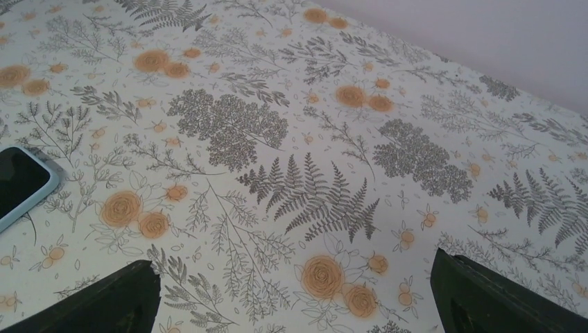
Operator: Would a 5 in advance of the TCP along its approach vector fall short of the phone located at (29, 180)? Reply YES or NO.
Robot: YES.
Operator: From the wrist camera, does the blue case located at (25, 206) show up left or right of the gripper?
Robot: left
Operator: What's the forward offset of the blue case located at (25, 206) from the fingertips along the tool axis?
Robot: Approx. 0.168 m.
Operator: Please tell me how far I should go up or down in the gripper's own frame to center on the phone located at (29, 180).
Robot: Down 0.068 m.
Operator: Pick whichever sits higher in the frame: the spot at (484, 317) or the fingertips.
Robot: The fingertips.
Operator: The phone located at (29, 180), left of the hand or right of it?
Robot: Left!
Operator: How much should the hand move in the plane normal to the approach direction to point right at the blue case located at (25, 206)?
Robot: Left 0.273 m, down 0.086 m.
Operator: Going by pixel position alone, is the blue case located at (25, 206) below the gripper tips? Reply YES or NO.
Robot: NO.
